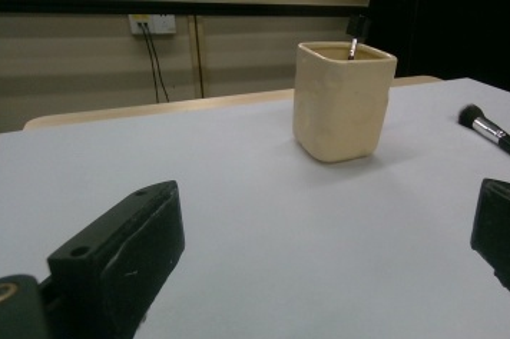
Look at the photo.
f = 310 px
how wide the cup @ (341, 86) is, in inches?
Approximately 3.7 inches.

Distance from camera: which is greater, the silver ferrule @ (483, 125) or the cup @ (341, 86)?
The silver ferrule is the more distant one.

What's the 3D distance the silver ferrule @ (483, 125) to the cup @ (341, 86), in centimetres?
roughly 25.6 centimetres

